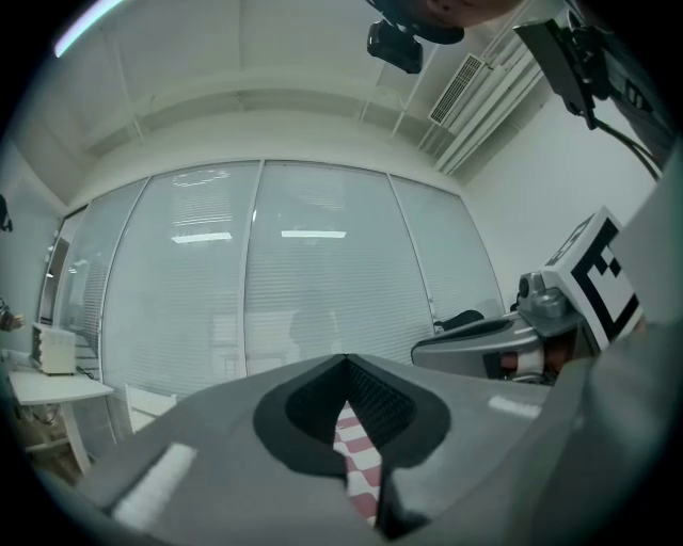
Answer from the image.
Looking at pixel x=273, y=190 and pixel x=297, y=126, the one further back is pixel x=297, y=126.
Pixel x=245, y=338 is at a depth of 0.634 metres.
The actual distance between pixel x=337, y=294 and pixel x=248, y=209 is close to 0.732 metres.
Straight-line distance, pixel x=297, y=126 to pixel x=290, y=214: 1.201 metres.
Pixel x=337, y=294 sits 0.823 metres from the camera.
The camera sees pixel x=257, y=186 at a depth of 0.911 metres.
The depth of pixel x=290, y=214 is 0.912 metres.
As the crow flies, pixel x=257, y=186 to pixel x=245, y=338 is 0.922 metres.
